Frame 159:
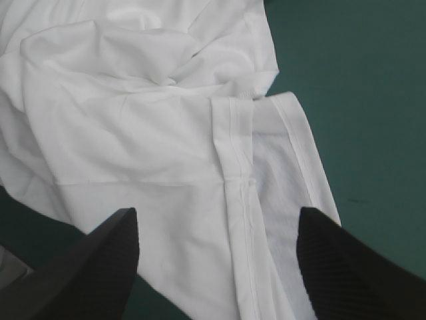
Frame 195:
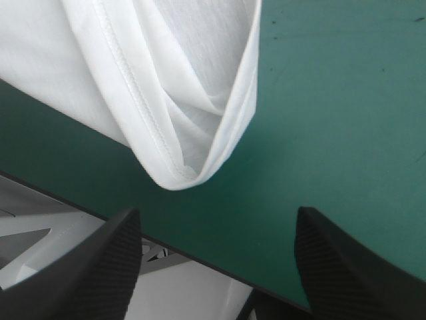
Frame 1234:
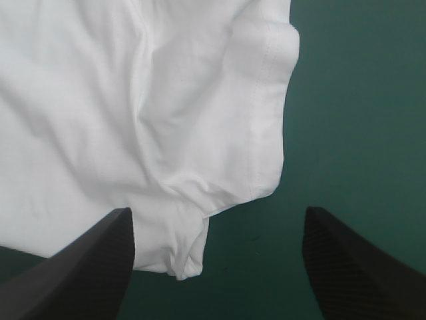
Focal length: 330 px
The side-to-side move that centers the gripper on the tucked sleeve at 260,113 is 3.2 cm right.
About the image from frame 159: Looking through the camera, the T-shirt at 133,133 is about 29.8 cm away.
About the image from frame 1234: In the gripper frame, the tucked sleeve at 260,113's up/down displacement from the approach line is 1.3 cm up.
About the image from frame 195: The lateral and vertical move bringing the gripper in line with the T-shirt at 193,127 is 1.2 cm left and 1.7 cm up.
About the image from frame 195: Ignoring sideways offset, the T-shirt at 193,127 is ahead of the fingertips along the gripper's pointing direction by 7.3 cm.
